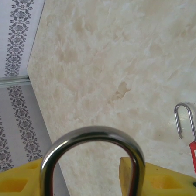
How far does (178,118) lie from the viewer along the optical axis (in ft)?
0.929

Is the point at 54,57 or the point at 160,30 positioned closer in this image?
the point at 160,30

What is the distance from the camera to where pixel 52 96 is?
0.667m

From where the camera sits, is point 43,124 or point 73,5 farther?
point 43,124

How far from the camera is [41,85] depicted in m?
0.733

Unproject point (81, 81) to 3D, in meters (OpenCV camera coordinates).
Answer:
(-0.046, -0.045, 0.484)

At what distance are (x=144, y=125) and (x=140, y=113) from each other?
0.080 feet

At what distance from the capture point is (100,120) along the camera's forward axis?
448mm

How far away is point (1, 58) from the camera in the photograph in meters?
0.722

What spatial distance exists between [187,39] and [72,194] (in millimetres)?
664

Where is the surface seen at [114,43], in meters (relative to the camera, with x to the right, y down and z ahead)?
(0.034, -0.114, 0.364)

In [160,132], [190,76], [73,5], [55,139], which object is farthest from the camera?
[55,139]

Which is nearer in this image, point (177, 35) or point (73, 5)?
point (177, 35)

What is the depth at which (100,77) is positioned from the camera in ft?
1.370

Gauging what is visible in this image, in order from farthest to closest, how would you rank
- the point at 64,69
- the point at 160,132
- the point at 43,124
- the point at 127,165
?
the point at 43,124, the point at 64,69, the point at 160,132, the point at 127,165

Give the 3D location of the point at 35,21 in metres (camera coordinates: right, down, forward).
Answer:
(-0.237, -0.290, 0.637)

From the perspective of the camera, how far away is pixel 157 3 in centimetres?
28.0

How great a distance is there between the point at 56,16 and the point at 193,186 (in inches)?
22.60

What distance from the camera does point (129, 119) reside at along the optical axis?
1.202ft

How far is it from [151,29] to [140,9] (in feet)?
0.143

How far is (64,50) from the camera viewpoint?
52.9 cm

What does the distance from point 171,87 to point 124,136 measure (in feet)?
0.821

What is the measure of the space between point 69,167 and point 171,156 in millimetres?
447
